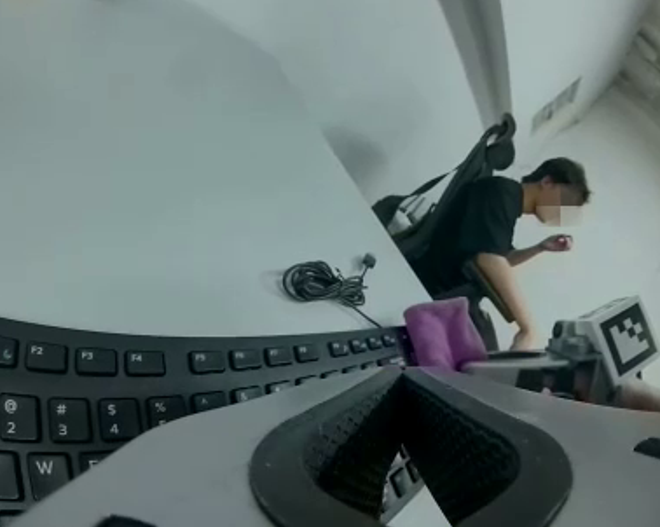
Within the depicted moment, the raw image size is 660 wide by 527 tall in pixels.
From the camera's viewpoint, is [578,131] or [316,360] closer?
[316,360]

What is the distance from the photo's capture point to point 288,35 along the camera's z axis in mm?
636

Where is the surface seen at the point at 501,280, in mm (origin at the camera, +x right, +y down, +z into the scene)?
(497, 57, 666)

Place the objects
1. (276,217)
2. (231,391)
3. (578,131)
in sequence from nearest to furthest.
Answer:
1. (231,391)
2. (276,217)
3. (578,131)

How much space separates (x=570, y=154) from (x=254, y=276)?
3.01 metres

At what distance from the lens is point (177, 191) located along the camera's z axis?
19.2 cm

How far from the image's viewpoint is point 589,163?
164.5 cm

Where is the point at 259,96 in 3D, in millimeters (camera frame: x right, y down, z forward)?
(-136, -286, 419)

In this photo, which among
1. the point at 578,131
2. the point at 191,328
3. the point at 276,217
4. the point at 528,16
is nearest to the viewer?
the point at 191,328

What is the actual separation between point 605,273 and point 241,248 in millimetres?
2885

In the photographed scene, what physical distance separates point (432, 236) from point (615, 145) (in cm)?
263.2

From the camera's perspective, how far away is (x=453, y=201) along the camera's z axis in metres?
0.84

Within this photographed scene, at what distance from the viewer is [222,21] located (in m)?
0.53

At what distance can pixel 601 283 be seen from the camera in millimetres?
1613

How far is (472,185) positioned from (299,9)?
31.33 inches

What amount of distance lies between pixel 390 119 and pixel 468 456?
132.0 centimetres

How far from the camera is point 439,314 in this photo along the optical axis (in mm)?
264

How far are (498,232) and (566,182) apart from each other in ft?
1.35

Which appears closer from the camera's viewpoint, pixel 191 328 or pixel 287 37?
pixel 191 328

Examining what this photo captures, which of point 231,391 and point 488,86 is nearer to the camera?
point 231,391

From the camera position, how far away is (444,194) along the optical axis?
844 millimetres

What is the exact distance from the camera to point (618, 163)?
1.45 m

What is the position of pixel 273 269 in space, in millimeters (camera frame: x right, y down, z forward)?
(-45, 5, 215)
